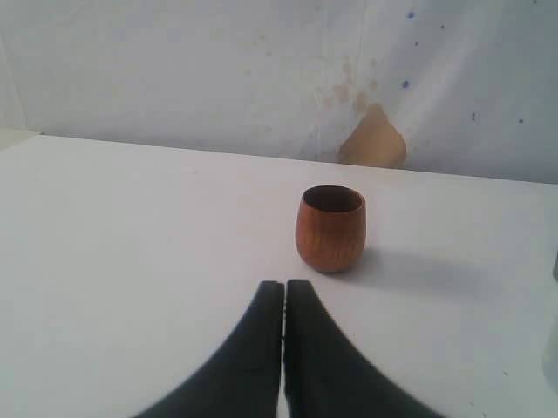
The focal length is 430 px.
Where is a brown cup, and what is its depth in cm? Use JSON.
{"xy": [330, 234], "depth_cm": 42.6}
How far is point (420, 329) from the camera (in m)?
0.391
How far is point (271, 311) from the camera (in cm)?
9.6
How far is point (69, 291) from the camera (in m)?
0.422
